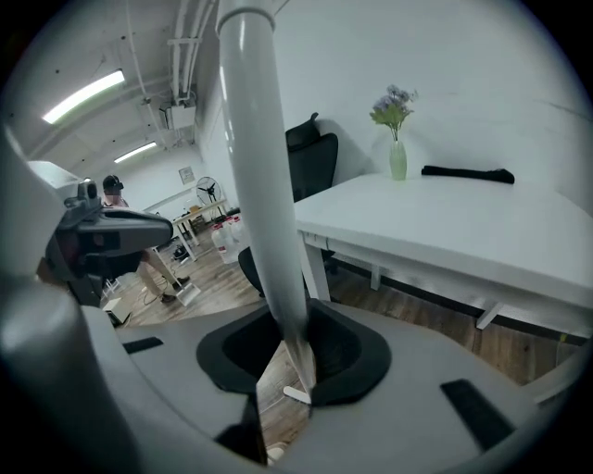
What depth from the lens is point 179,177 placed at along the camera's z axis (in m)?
3.70

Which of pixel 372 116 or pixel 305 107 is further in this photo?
pixel 305 107

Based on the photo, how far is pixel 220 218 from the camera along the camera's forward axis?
3.86 m

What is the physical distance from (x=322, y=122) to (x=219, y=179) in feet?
10.87

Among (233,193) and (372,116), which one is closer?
(372,116)

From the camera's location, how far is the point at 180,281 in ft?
5.07

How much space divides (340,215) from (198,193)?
4108 millimetres

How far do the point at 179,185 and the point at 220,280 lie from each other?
441.1 centimetres

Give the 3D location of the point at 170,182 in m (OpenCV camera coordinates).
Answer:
(-4.160, -1.689, 3.559)

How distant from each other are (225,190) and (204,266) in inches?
79.24

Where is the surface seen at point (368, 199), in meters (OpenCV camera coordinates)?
(0.152, -0.073, 0.274)

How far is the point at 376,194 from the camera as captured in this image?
29.3 cm

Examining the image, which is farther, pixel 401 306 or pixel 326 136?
pixel 401 306

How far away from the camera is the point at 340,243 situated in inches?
9.51

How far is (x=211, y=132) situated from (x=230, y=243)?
233.4 centimetres

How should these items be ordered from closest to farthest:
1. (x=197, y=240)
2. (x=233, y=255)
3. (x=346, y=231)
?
(x=346, y=231), (x=233, y=255), (x=197, y=240)

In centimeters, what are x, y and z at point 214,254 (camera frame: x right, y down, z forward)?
(-139.5, 34.6, 216.9)

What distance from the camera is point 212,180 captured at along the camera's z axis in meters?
3.17

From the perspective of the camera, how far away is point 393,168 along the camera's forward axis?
1.255ft

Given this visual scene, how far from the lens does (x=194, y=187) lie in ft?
13.39

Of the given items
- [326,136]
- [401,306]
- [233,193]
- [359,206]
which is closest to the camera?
[359,206]

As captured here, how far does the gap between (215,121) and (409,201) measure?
2.97 metres

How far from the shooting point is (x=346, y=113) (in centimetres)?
56.6
